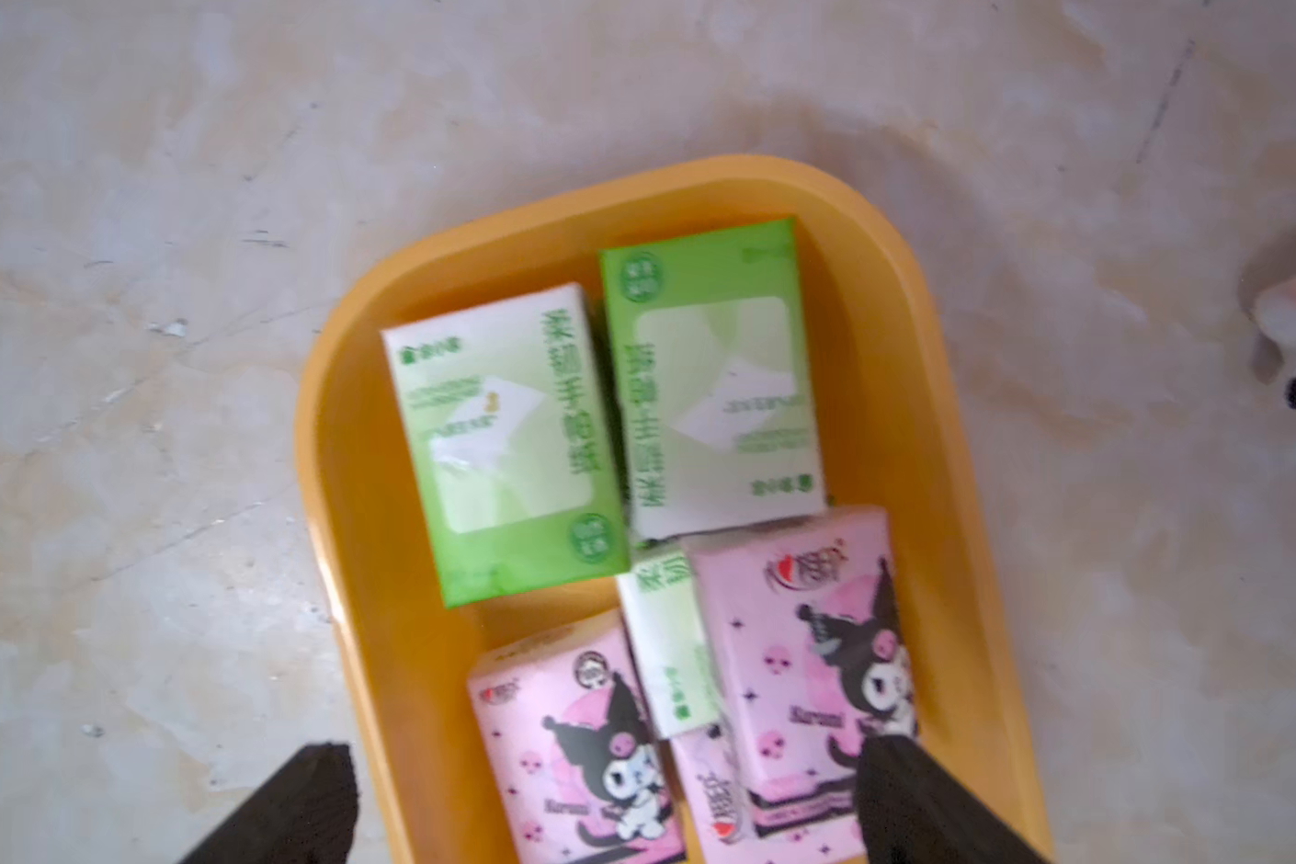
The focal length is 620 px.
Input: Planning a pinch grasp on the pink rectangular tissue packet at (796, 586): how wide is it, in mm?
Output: roughly 49mm
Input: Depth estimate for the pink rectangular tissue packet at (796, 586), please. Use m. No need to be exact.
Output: roughly 0.16m
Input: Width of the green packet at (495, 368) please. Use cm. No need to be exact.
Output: roughly 5cm
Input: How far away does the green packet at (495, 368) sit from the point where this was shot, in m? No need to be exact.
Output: roughly 0.16m
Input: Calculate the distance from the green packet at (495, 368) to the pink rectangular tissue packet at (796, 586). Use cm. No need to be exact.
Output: roughly 9cm
